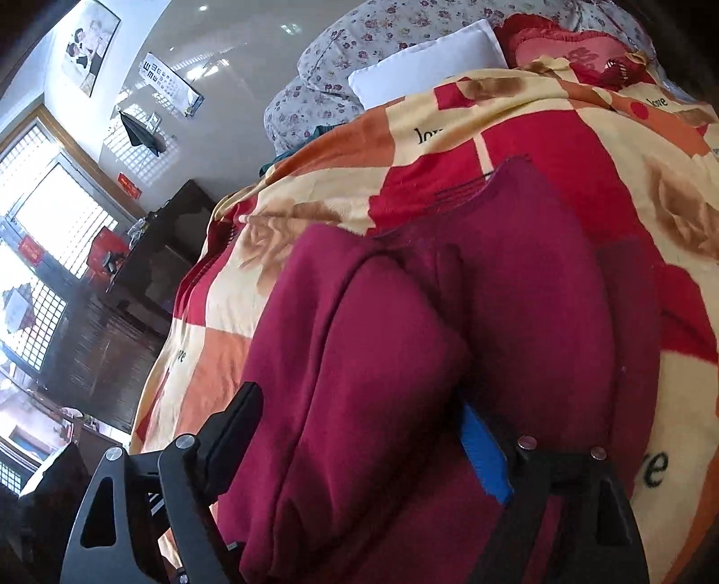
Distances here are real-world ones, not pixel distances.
> how far apart pixel (246,394) and pixel (126,305)
222 centimeters.
> I need to know if pixel (146,251) is closer than 200 centimeters to the camera.
Yes.
> Relative to the camera, is pixel (126,305) farther off than pixel (246,394)?
Yes.
> How much distance separates the camera from pixel (437,398)?
9 centimeters.
> What is the distance between the camera and pixel (154,193)?
158 centimeters.
> Which is closest to the camera between pixel (165,120) and pixel (169,195)?
Pixel (165,120).
